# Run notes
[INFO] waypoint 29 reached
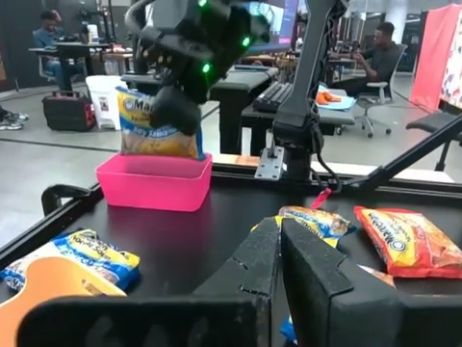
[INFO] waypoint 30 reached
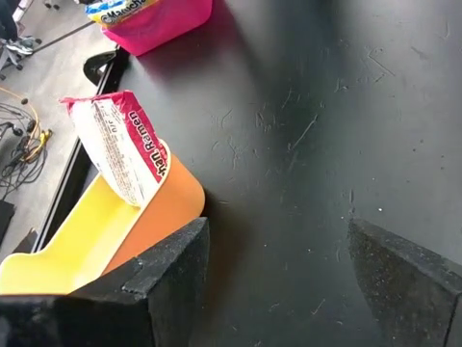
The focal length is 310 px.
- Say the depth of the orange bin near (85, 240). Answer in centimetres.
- About 37.7 cm from the camera.
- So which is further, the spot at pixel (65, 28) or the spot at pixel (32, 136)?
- The spot at pixel (65, 28) is deeper.
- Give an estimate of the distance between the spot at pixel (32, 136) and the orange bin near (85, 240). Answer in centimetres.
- Just about 297.2 cm.
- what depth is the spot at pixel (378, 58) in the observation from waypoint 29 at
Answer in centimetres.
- Roughly 333.6 cm.
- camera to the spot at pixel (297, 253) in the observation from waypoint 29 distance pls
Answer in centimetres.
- 8.0 cm.
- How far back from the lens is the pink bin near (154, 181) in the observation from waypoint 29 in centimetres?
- The pink bin near (154, 181) in the observation from waypoint 29 sits about 52.5 cm away.
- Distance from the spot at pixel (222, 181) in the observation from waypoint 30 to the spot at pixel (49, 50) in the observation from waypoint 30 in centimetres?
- I'd say 418.7 cm.
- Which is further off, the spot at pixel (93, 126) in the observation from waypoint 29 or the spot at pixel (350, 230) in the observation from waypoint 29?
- The spot at pixel (93, 126) in the observation from waypoint 29 is farther.
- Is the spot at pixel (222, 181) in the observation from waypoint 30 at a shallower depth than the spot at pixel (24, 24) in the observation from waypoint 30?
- yep
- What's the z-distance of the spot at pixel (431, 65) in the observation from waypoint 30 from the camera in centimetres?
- Somewhere near 26.9 cm.
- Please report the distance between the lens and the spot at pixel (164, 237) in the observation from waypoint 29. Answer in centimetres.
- It's 48.0 cm away.
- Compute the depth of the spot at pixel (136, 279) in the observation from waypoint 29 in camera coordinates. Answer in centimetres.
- 40.0 cm, roughly.
